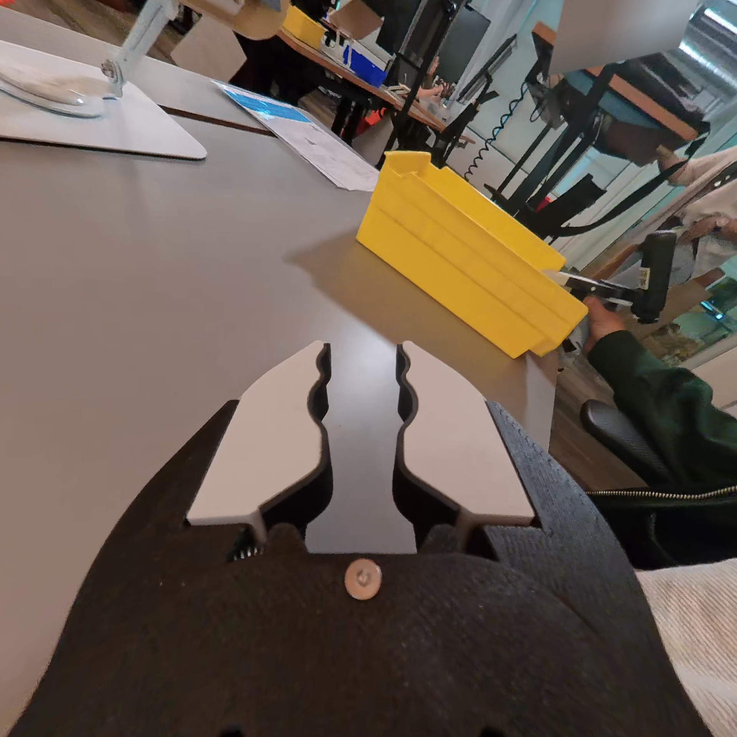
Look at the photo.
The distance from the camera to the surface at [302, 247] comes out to 33.0 centimetres.
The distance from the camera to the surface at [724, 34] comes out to 331.8 centimetres.
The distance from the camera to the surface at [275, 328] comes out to 23.6 centimetres.
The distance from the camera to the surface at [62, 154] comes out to 24.2 centimetres.
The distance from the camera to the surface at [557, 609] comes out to 4.7 centimetres.
